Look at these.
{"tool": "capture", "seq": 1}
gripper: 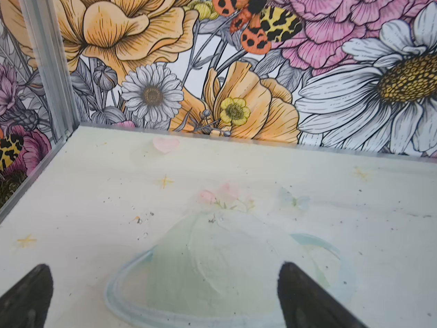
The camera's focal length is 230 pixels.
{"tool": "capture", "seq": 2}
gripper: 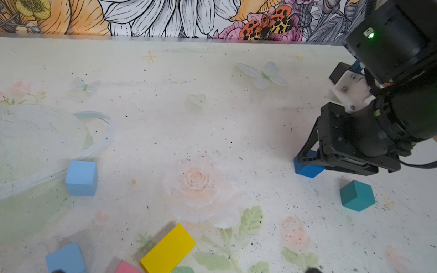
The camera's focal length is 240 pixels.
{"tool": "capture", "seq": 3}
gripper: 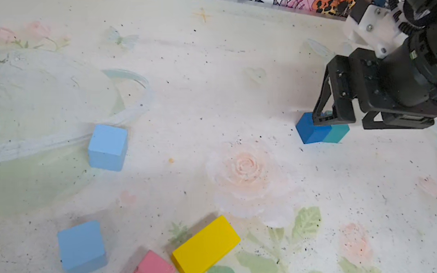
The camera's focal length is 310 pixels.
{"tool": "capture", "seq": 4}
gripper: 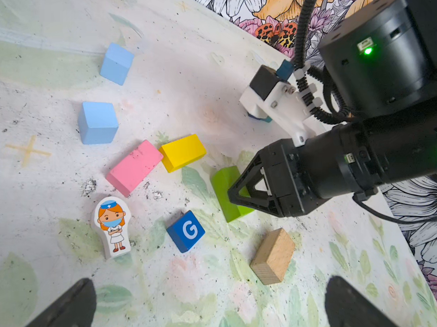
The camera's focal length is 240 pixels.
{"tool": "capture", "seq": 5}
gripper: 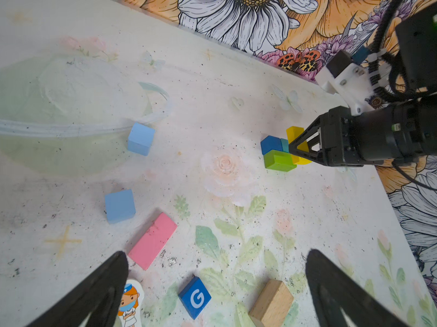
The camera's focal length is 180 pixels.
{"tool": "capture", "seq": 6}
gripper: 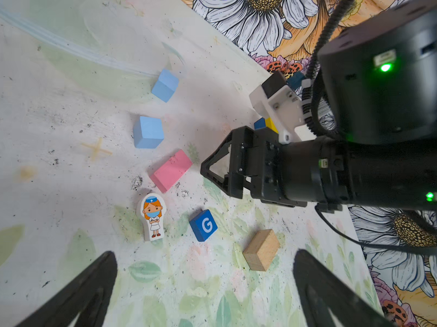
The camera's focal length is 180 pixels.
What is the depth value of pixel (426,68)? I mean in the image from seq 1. ~448 mm.
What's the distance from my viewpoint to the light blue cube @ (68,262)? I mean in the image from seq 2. ~210 mm.
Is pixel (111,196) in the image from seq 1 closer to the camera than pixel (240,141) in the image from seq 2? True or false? True.
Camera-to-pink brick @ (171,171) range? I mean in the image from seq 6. ~249 mm.
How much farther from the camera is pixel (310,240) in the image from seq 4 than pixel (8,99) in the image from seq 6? 224 mm.
